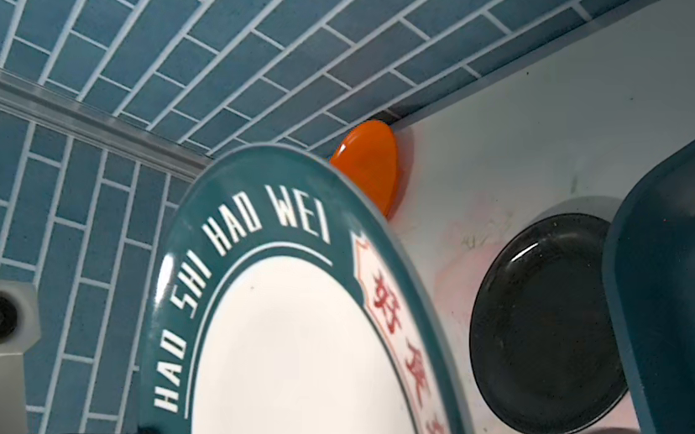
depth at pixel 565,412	352 millimeters
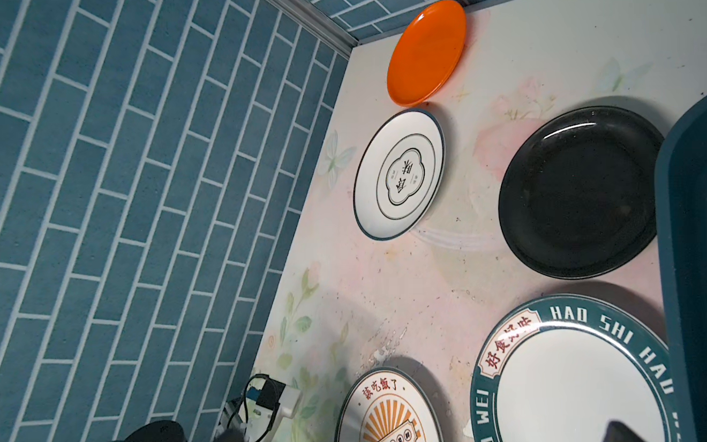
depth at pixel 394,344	451 millimeters
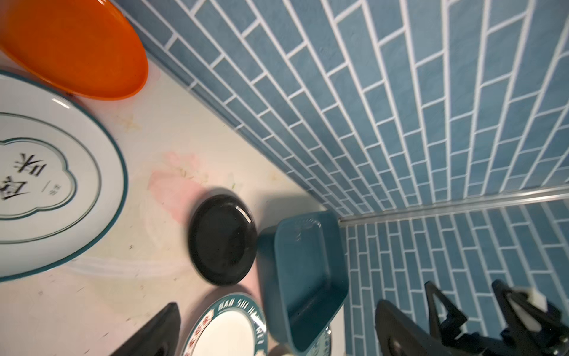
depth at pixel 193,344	287 millimeters
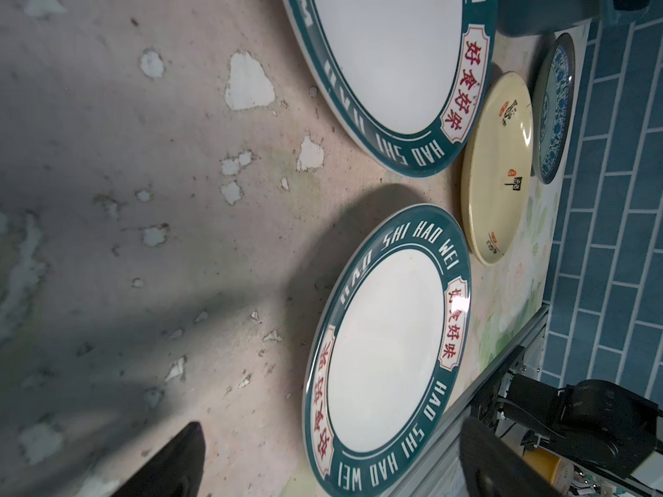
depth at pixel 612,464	282 millimeters
